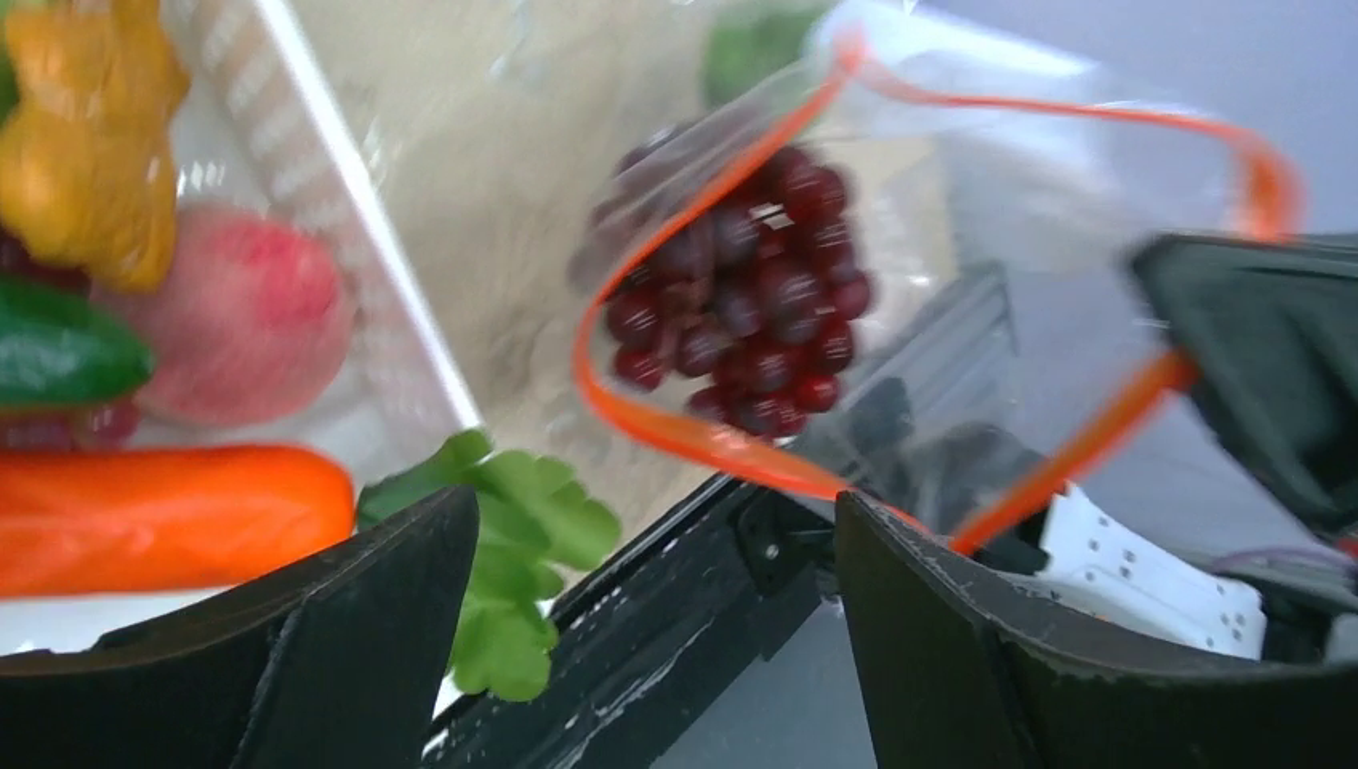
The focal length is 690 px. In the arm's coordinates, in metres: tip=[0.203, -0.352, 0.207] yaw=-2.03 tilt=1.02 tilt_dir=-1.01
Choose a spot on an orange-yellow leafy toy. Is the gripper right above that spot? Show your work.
Orange-yellow leafy toy: at (87, 161)
Going straight down, the gripper lands at: (373, 433)
Error right in the picture ≈ -0.093 m
Error up in the picture ≈ 0.072 m
Picture right, in the arm's axes = (cos(yaw), sin(yaw)) = (cos(-2.03), sin(-2.03)) = (-0.443, -0.896)
Picture up, in the arm's axes = (-sin(yaw), cos(yaw)) = (0.896, -0.443)
Move = error right × picture right + error up × picture up = -0.093 × (-0.443, -0.896) + 0.072 × (0.896, -0.443) = (0.106, 0.051) m
Goal = tip + move = (0.203, -0.352) + (0.106, 0.051) = (0.309, -0.301) m
Distance to move = √(0.106² + 0.051²) = 0.118 m
Lined up (within 0.02 m)? 0.118 ≥ 0.02, so no
